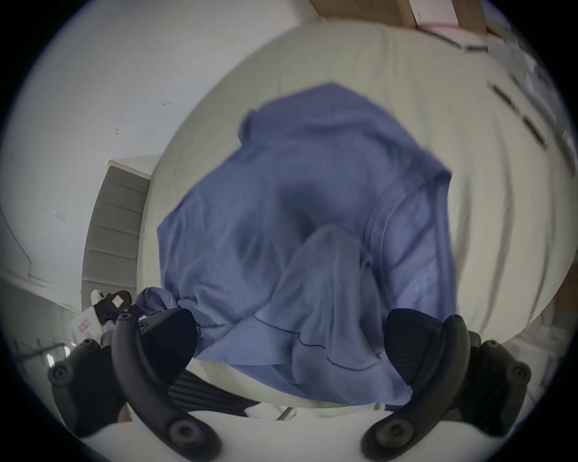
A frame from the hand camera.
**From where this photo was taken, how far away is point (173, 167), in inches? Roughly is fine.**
~22 inches

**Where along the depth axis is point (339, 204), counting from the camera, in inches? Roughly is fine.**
~7 inches

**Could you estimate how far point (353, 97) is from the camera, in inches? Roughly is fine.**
~7 inches

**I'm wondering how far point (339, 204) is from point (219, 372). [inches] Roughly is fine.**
~14 inches

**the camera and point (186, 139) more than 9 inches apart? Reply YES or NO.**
YES

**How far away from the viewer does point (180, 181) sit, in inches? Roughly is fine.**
~18 inches

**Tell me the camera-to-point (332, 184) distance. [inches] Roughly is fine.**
~7 inches

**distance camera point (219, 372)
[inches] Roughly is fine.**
~9 inches

